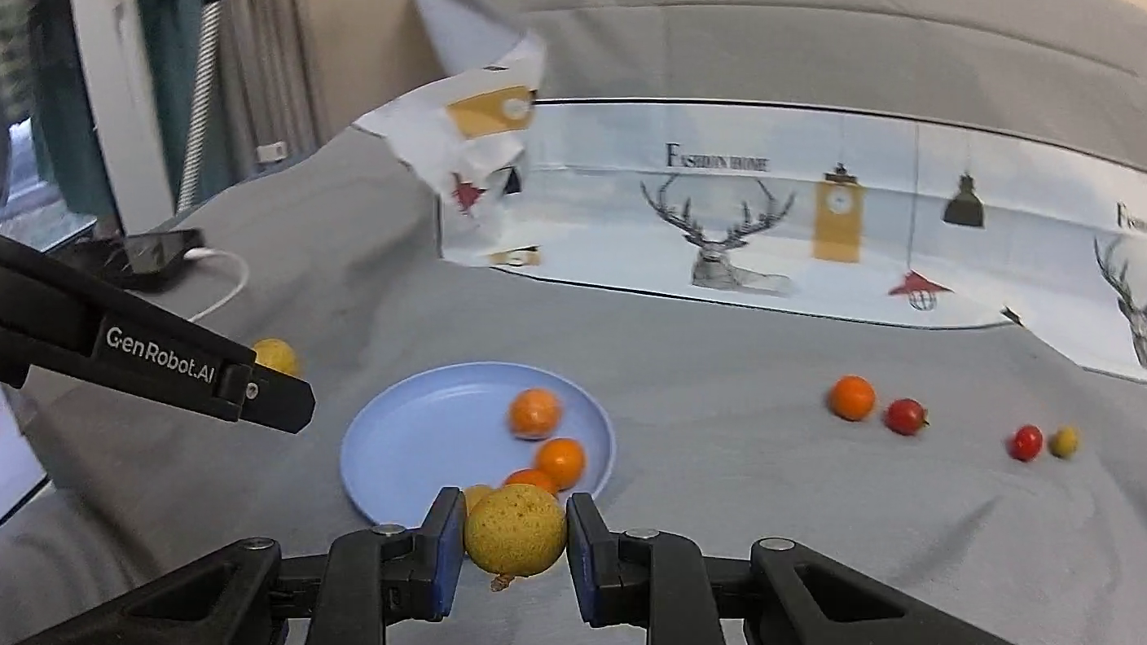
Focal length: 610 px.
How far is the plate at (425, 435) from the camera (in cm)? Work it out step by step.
Physical size ≈ 19.6 cm
Edges: (339, 462), (607, 414)
Size in pixels = √((607 - 339)² + (462 - 414)²) = 272 px
Distance from the camera = focal length × physical size / size in pixels = 610 × 19.6 / 272 = 44.0 cm
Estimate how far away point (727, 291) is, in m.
0.62
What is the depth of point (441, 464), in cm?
43.5
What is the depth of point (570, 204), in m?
0.77
